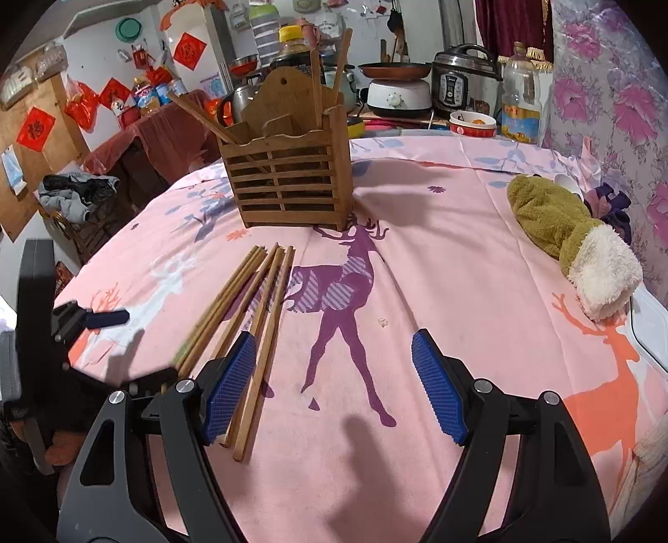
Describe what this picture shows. A gripper with blue pads reaches over a table covered with a deer-print cloth, where wooden chopsticks, a slatted wooden holder and a fuzzy mitt lie in front of a cluttered kitchen area.
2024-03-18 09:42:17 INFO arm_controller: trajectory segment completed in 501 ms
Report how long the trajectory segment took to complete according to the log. The trajectory segment took 501 ms.
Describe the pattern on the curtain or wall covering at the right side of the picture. It has a floral pattern with large pink flowers.
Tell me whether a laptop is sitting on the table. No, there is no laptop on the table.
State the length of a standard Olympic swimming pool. 50 meters
what depth is the bowl at pixel <471, 125> at
Reply in plain English. The depth is 17.7 in.
Hey, which is nearer the camera, the rice cooker at pixel <464, 84> or pixel <380, 264>? Reply in plain English. That's pixel <380, 264>.
